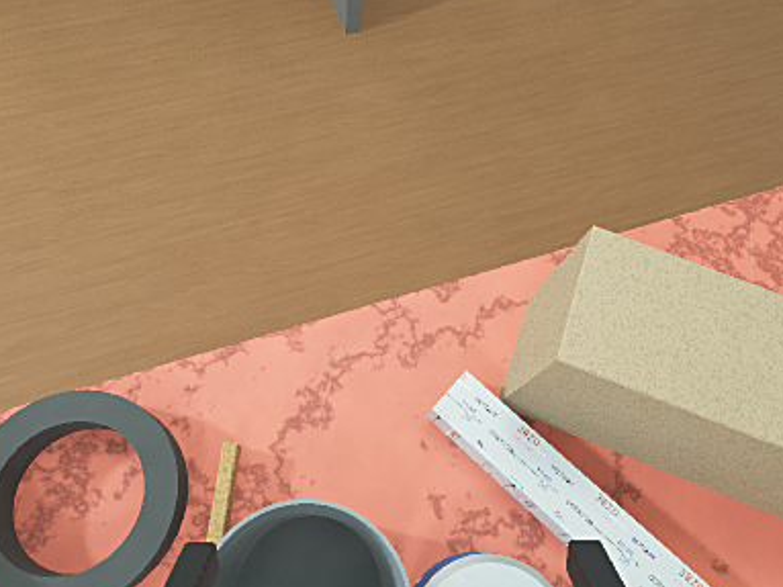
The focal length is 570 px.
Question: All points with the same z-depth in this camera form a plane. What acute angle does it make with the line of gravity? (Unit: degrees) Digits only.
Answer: 66

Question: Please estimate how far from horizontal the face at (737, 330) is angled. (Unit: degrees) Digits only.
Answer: 0

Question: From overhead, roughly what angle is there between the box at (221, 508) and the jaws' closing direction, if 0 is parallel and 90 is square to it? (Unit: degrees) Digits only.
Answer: 85

